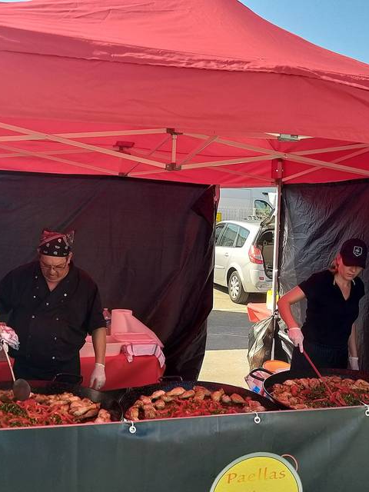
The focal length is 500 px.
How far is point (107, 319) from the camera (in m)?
4.719
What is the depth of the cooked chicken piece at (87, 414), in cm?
255.9
